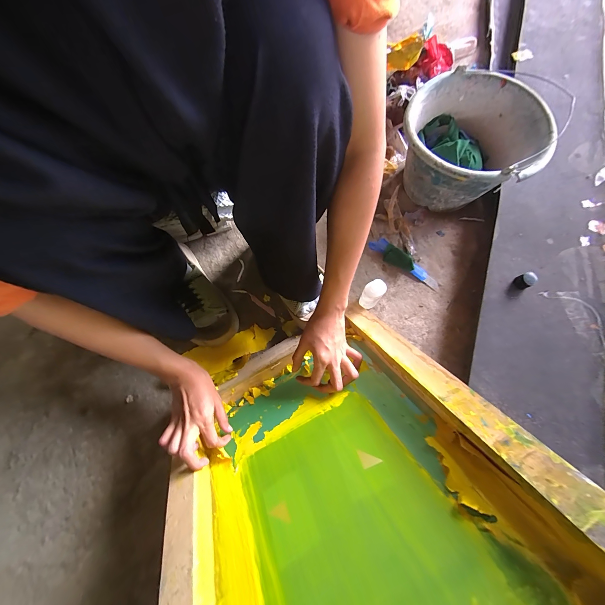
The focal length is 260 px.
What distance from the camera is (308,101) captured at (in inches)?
6.69

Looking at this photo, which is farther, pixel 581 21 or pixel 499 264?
pixel 581 21

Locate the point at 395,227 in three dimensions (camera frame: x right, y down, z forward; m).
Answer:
(0.204, -0.163, 0.564)

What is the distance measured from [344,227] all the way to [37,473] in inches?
26.42

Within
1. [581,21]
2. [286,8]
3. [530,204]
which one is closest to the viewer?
[286,8]

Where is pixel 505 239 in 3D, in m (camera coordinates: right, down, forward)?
(0.385, -0.119, 0.488)

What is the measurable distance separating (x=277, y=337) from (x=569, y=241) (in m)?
0.580

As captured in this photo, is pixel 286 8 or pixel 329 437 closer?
pixel 286 8

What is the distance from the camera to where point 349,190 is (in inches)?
11.32

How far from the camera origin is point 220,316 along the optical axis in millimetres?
493

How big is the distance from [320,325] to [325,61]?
290mm

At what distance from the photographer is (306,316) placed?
0.471m

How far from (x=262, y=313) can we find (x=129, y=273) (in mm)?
287

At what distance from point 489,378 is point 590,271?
285 millimetres

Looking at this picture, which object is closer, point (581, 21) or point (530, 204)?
point (530, 204)

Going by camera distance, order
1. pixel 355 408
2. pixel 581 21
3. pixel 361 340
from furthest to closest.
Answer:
pixel 581 21 → pixel 361 340 → pixel 355 408

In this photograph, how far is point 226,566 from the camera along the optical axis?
0.278 metres

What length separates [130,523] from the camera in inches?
17.69

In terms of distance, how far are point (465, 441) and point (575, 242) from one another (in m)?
0.473

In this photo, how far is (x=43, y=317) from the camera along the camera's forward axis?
0.258 metres

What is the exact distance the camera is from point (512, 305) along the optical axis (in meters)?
0.459

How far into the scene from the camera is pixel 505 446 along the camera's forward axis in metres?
0.237

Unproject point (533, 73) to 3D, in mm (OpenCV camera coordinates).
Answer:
(545, -542, 609)
